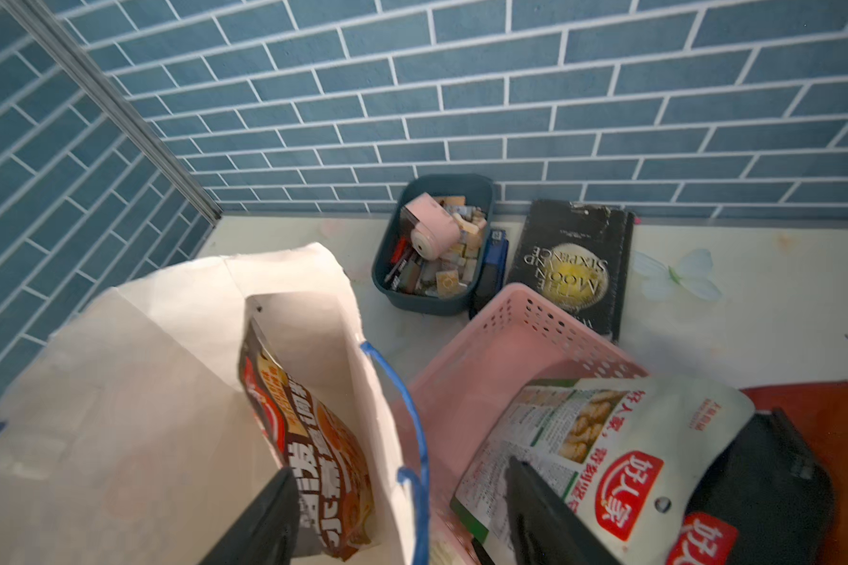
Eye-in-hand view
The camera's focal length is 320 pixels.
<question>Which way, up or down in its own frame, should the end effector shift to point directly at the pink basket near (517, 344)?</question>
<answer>down</answer>
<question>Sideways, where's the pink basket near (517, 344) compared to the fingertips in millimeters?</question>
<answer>right by 170</answer>
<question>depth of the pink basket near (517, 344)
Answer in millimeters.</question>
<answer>456</answer>
